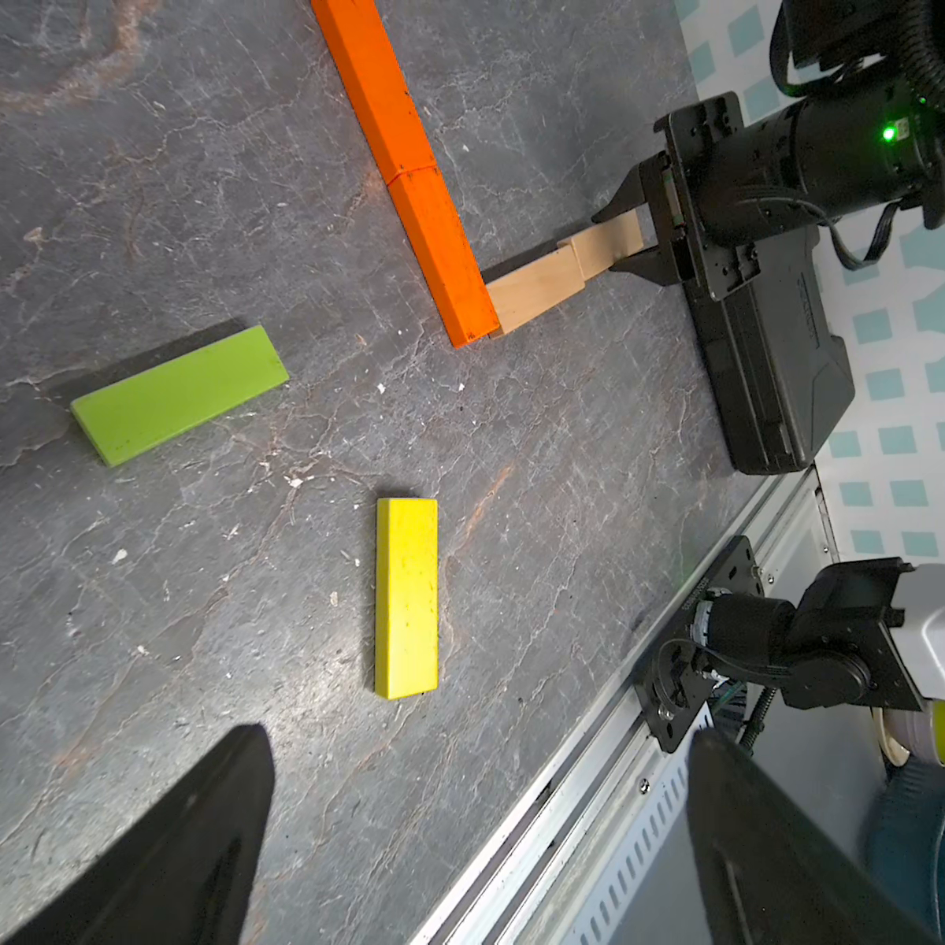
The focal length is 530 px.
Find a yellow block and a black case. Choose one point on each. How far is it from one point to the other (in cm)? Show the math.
Yellow block: pixel (408, 516), depth ≈ 26.0 cm
Black case: pixel (776, 362), depth ≈ 44.7 cm
Difference in the image plane ≈ 30.5 cm
Depth difference = 44.7 - 26.0 = 18.7 cm
Distance = sqrt(difference in the image plane^2 + depth difference^2) = sqrt(30.5^2 + 18.7^2) = 35.8 cm
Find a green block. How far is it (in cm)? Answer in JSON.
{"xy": [140, 411], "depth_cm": 19.5}
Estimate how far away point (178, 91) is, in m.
0.223
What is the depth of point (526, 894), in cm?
30.5
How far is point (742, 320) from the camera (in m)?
0.448
